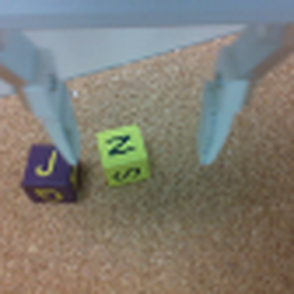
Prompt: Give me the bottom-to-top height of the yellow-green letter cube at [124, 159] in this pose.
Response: 3.4 cm

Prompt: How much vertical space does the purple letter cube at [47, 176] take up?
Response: 3.6 cm

